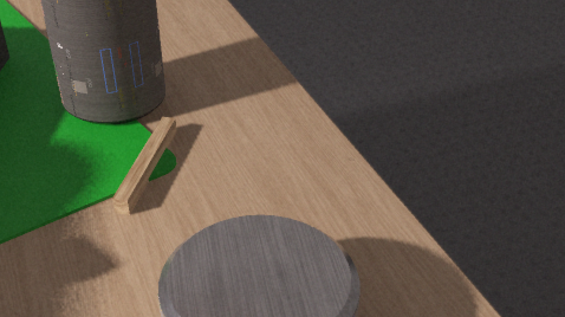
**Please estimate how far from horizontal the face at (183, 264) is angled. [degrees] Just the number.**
0

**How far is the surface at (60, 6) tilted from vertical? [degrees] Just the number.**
0

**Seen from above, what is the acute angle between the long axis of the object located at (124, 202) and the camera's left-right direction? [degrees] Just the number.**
78

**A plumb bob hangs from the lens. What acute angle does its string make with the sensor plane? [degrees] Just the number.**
36

